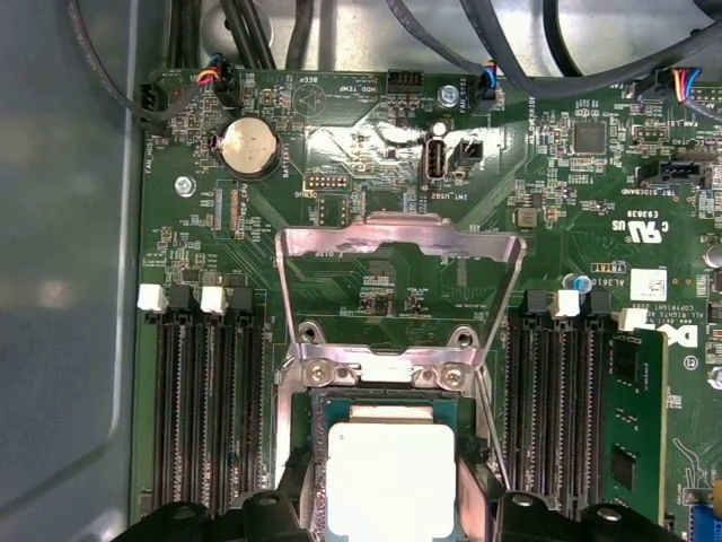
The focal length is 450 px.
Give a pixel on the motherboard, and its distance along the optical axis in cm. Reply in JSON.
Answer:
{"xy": [340, 169], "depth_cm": 16.3}

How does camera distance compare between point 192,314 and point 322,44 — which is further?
point 322,44

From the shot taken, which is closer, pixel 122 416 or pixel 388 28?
pixel 122 416

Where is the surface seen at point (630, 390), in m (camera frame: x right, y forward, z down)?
(0.086, 0.142, 0.036)

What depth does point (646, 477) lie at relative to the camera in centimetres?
13.2

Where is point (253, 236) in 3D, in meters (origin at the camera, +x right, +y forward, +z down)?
(-0.039, 0.163, -0.015)

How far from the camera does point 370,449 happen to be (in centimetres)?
15.0

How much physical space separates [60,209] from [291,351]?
0.083 metres

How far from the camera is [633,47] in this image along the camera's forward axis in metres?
0.177

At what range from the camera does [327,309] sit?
0.532 ft

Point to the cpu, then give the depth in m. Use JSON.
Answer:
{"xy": [389, 468], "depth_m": 0.149}

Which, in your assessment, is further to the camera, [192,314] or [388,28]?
[388,28]

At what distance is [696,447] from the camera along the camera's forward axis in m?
0.160

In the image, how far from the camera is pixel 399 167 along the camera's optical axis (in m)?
0.163

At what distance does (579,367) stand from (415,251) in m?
0.071

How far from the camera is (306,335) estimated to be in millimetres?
162

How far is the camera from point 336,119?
16.3 centimetres

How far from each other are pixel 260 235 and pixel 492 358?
9.5 centimetres

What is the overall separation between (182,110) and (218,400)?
10.1 centimetres
